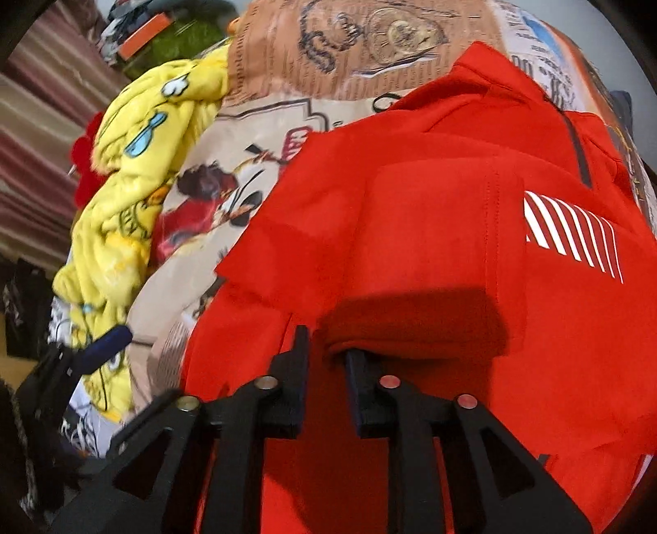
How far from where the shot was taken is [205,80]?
0.265m

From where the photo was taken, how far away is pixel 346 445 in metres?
0.108

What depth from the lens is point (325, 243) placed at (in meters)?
0.166

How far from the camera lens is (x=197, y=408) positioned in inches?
2.49

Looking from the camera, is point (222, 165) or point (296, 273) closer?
point (296, 273)

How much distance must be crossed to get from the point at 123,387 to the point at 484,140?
0.530m

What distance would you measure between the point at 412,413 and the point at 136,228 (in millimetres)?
328

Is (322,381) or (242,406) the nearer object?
(242,406)

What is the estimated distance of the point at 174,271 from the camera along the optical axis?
25.2cm

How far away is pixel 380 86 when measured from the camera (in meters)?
0.258

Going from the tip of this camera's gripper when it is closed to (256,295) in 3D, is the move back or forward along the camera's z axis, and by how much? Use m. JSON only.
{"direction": "forward", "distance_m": 0.038}

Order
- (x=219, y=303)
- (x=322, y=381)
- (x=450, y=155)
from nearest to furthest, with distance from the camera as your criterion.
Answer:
1. (x=322, y=381)
2. (x=450, y=155)
3. (x=219, y=303)

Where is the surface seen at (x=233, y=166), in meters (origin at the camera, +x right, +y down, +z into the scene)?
(-0.113, -0.136, 0.295)

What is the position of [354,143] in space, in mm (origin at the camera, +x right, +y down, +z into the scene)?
(32, -122, 218)

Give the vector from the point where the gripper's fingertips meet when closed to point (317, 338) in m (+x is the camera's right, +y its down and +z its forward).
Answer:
(-0.003, 0.001, 0.007)

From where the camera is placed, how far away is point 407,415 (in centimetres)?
6.1

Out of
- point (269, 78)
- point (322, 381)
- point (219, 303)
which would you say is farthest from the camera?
point (269, 78)

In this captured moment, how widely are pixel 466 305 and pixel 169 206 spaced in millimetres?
322

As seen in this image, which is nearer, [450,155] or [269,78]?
[450,155]

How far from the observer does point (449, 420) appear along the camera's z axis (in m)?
0.062

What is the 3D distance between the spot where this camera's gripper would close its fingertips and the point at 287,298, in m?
0.040

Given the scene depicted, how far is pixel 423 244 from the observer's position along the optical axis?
0.367 feet

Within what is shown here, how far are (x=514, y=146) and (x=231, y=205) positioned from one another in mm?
292

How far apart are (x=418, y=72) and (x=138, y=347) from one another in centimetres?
46.5

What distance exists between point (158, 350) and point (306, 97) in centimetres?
36.9

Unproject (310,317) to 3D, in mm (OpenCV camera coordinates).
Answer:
(-6, 27, 145)

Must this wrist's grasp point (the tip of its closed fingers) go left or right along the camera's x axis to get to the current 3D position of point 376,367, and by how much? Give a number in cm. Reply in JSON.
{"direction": "right", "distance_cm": 2.1}
